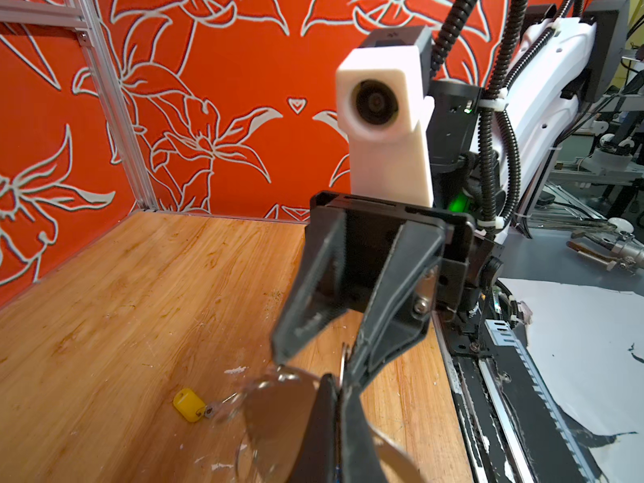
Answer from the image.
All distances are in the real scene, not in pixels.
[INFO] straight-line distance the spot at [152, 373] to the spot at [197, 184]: 51.1 centimetres
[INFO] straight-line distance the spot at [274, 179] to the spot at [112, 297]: 41.8 centimetres
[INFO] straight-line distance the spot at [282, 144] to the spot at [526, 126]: 53.1 centimetres
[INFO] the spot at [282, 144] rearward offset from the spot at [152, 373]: 29.6 centimetres
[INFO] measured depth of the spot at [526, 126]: 26.7 centimetres
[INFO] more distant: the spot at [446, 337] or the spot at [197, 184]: the spot at [197, 184]
